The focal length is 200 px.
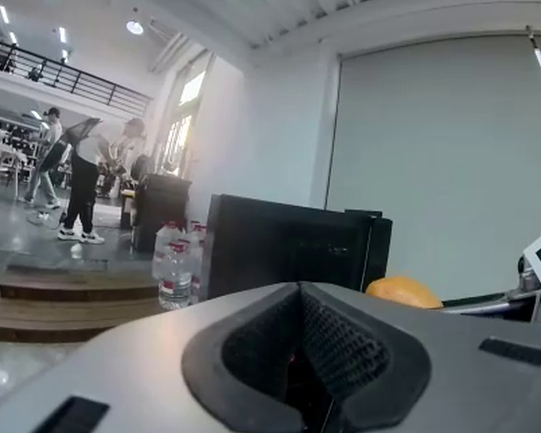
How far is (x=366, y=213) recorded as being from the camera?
0.494 metres

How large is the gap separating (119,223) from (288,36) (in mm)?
3590

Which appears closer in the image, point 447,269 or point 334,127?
point 447,269

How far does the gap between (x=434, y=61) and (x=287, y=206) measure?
6.358 feet

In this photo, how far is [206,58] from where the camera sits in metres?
4.225

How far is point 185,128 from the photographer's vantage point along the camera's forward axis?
4224 mm

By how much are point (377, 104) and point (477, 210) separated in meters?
1.180

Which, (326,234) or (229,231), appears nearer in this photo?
(229,231)

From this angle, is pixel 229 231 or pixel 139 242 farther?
pixel 139 242

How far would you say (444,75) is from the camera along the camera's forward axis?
103.1 centimetres

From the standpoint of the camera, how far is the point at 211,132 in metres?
2.743

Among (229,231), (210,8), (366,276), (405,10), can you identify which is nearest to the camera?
(229,231)

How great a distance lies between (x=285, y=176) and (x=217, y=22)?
2.007 metres

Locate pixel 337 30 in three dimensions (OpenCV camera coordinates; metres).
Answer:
(0.609, -1.819, 1.422)

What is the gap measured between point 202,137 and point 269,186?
170.2 centimetres

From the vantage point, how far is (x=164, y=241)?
1.745 metres

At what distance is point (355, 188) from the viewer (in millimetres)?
1582

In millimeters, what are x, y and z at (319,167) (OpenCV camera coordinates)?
(411, -411, 1637)

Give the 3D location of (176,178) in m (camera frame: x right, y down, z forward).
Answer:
(-1.103, -0.425, 2.289)

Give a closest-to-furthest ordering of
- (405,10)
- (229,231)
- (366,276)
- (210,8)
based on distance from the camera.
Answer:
1. (229,231)
2. (366,276)
3. (405,10)
4. (210,8)

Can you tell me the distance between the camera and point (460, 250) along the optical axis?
3.445 feet

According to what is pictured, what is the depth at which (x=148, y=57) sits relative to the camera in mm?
4867

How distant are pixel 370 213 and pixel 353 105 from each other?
5.186ft
